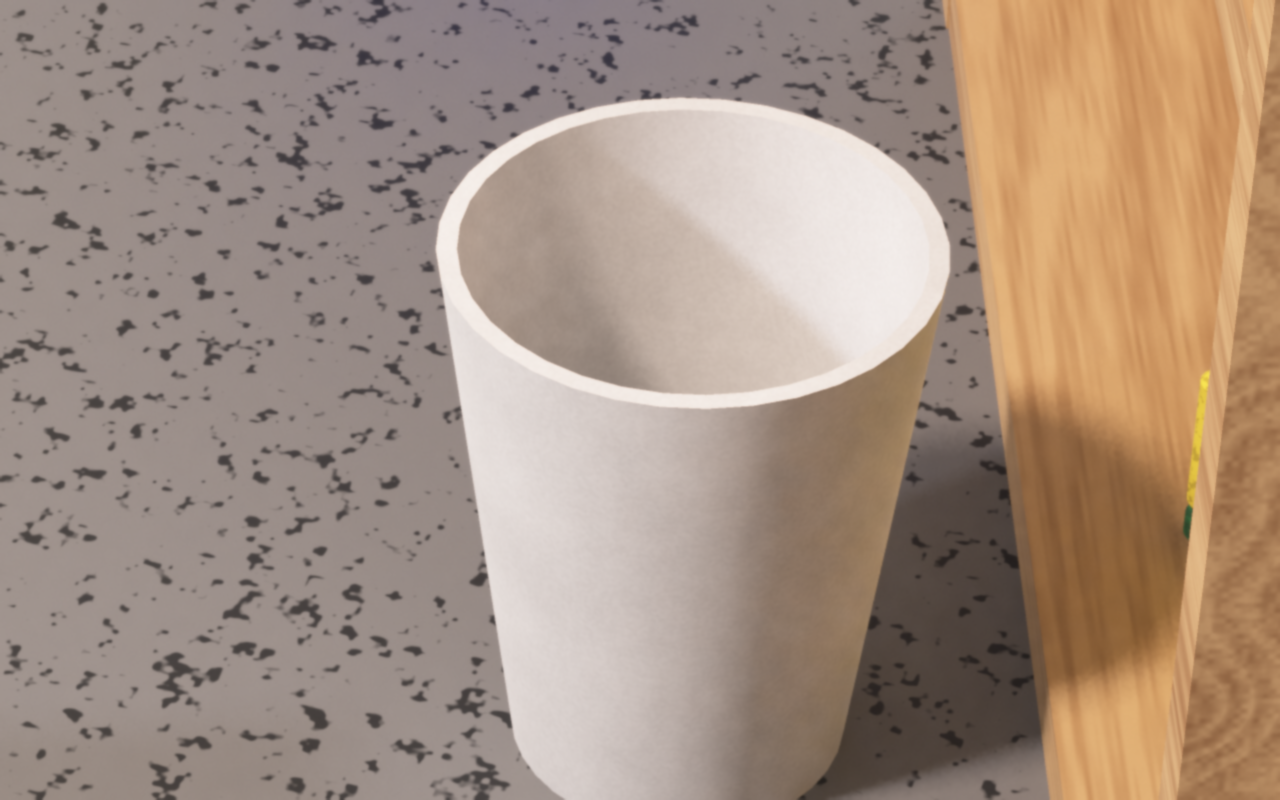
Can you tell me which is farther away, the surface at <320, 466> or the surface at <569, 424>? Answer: the surface at <320, 466>
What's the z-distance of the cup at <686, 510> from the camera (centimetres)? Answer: 70 cm
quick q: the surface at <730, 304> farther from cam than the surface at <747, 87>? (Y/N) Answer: N
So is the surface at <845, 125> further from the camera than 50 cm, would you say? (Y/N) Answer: Y
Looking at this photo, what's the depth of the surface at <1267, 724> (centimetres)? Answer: 61 cm
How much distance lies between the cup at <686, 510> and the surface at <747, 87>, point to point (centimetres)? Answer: 22 cm
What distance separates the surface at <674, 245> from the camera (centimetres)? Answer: 76 cm
